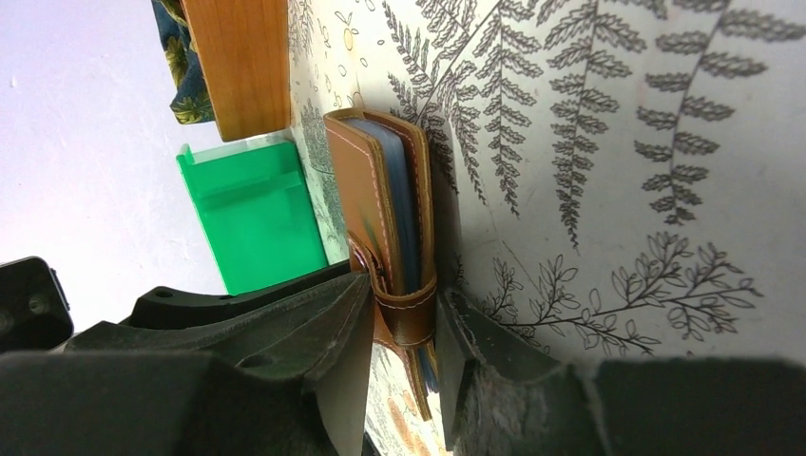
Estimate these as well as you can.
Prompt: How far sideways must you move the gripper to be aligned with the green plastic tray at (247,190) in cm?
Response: left 11.2 cm

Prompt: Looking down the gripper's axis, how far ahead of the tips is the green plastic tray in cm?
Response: 12.7 cm

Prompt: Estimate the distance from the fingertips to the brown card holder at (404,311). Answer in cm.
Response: 1.4 cm

